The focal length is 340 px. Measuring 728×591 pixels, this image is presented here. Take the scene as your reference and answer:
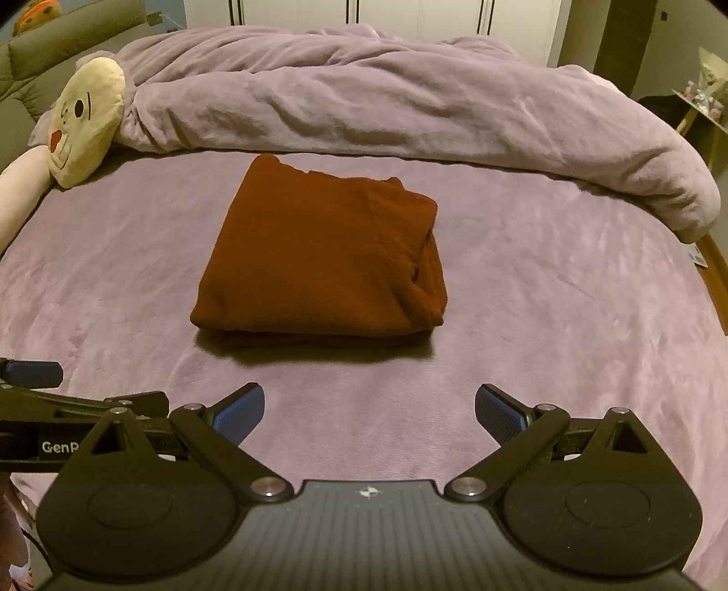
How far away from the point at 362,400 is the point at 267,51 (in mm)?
739

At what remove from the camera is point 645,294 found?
0.357 metres

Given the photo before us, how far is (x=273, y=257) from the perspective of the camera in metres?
0.299

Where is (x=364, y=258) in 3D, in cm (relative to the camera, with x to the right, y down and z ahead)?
(-0.6, -4.6, 30.4)

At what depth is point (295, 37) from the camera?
578 millimetres

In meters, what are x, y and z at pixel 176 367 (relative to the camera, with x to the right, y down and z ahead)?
(-0.190, 0.057, 0.289)

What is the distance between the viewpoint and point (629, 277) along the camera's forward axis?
37.6cm

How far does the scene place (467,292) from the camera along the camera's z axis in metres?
0.355

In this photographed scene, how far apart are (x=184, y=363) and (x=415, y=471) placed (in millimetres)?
235

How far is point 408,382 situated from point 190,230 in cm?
35.1

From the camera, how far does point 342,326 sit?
0.916 feet

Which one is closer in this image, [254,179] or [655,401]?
[655,401]

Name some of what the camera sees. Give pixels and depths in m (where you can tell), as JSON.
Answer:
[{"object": "cream plush toy", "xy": [87, 123]}, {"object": "rust-brown garment", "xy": [319, 264], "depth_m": 0.299}, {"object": "bed", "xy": [546, 318], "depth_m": 0.334}, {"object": "bunched-up duvet", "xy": [387, 100], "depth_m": 0.483}]

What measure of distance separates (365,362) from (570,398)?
202mm

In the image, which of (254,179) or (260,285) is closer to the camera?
(260,285)

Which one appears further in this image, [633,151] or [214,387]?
[633,151]

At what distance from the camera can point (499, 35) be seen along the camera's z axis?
4.632 ft

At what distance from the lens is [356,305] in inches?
11.17
